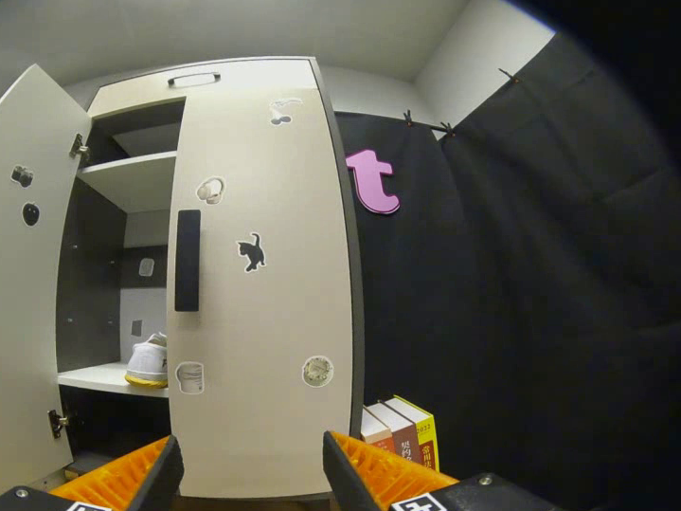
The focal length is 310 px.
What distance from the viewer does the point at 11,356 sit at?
0.213 meters

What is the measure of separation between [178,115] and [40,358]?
0.640 meters

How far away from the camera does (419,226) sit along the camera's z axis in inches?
41.04

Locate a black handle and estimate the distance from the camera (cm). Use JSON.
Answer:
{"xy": [187, 259], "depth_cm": 34.6}

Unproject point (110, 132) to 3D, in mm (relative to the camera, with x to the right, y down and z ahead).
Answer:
(-510, -373, 522)

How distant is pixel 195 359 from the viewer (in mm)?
362

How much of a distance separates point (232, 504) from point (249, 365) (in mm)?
397

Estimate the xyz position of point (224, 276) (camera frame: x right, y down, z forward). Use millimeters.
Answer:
(-163, 32, 406)

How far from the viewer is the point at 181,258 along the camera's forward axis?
345 mm

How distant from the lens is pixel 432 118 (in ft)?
6.269

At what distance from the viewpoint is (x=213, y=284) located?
1.306 feet

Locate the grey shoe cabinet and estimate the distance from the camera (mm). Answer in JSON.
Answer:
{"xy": [206, 80], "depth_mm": 525}

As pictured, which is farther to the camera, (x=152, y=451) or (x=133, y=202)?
(x=133, y=202)

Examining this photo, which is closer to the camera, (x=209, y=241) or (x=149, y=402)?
(x=209, y=241)

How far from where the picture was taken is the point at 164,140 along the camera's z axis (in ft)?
2.076

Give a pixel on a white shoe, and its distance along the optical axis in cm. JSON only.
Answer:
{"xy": [150, 364], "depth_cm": 35.1}

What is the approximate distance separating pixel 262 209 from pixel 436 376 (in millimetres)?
814

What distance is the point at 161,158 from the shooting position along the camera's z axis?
1.552 ft

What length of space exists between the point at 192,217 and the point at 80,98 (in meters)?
0.580

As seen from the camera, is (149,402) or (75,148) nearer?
(75,148)
